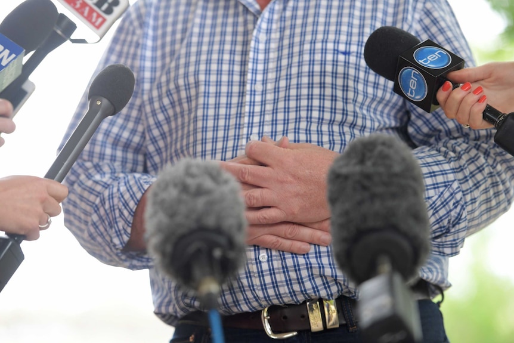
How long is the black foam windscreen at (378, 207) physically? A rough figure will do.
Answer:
~5 in
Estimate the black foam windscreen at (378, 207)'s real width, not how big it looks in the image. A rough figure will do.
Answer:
~3 in
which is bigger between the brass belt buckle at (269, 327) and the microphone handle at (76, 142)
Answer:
The microphone handle
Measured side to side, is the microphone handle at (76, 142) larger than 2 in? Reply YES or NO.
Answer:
NO
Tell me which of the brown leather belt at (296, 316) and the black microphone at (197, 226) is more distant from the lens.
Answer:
The brown leather belt
